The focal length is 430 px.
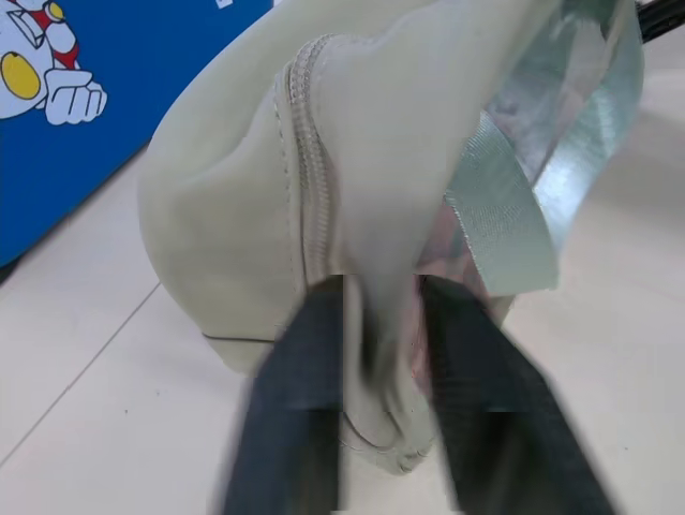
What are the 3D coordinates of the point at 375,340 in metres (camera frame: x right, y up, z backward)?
(0.007, -0.019, -0.094)

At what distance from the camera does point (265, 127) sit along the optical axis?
9.5 centimetres

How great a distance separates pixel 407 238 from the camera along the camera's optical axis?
80mm

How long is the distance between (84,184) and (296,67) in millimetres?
288

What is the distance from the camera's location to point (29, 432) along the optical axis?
0.227 m

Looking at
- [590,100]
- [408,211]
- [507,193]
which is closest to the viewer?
[408,211]

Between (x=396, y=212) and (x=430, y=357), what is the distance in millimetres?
28

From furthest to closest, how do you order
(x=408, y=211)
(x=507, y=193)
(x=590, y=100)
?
(x=590, y=100) > (x=507, y=193) > (x=408, y=211)

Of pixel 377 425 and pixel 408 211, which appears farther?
pixel 377 425

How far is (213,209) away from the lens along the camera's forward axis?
104mm

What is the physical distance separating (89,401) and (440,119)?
24.3cm

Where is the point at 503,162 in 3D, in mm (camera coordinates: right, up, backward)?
(36, 21, -94)

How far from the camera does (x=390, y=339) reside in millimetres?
95

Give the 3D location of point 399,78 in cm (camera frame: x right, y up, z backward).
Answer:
(1.1, 3.4, -8.1)

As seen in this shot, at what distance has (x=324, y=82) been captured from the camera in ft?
0.288

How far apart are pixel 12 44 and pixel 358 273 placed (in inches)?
11.46

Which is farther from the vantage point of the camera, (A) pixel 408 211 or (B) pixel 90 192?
(B) pixel 90 192

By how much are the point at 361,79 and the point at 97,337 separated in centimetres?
24.4

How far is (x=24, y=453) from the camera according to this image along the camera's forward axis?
0.722ft

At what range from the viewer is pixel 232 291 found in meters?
0.124

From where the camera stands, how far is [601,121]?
179 millimetres

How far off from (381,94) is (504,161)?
0.108 feet

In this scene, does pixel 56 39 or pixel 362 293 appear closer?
pixel 362 293
